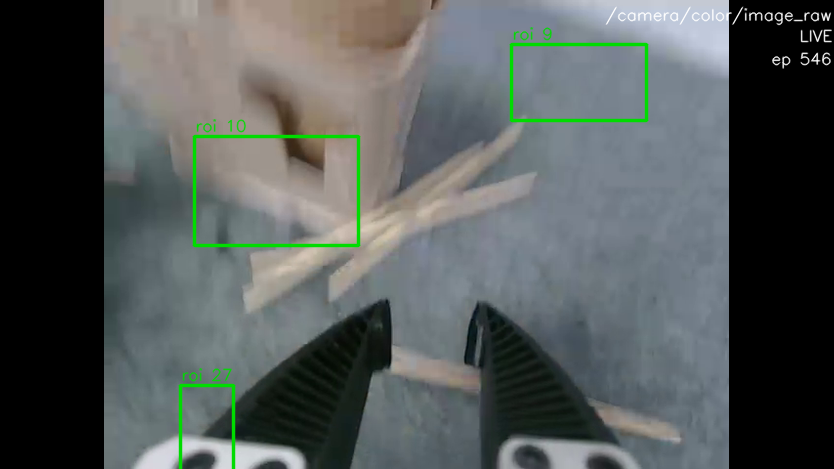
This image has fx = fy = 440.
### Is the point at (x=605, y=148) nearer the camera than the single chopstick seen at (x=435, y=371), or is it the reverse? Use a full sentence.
Of the point at (x=605, y=148) and the single chopstick seen at (x=435, y=371), the camera is closer to the single chopstick seen at (x=435, y=371).

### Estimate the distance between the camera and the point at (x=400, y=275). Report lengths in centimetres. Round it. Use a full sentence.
The point at (x=400, y=275) lies at roughly 27 centimeters from the camera.

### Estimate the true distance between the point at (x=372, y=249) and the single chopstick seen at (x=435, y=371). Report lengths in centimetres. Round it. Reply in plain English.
Straight-line distance, the point at (x=372, y=249) to the single chopstick seen at (x=435, y=371): 8 centimeters.

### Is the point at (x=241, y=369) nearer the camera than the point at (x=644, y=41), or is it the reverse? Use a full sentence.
For the point at (x=241, y=369) versus the point at (x=644, y=41), closer to the camera is the point at (x=241, y=369).

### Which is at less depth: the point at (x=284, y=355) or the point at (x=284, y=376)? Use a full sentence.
Of the point at (x=284, y=355) and the point at (x=284, y=376), the lower depth value goes to the point at (x=284, y=376).

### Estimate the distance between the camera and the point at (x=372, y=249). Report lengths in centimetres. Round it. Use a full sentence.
From the lens, the point at (x=372, y=249) is about 27 centimeters away.

